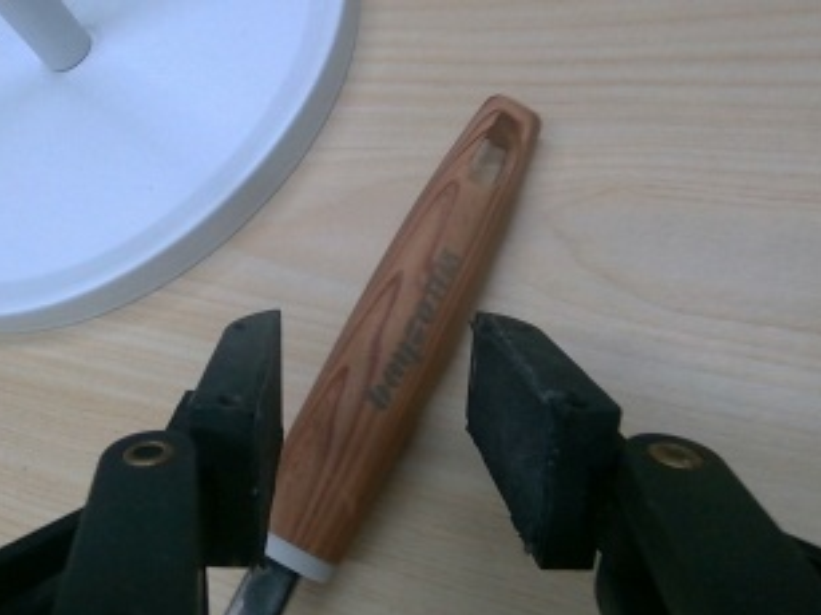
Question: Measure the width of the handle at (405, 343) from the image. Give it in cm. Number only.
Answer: 2.4

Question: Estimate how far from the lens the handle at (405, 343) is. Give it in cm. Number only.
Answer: 12.5

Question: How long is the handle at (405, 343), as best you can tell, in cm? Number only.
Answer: 12.0

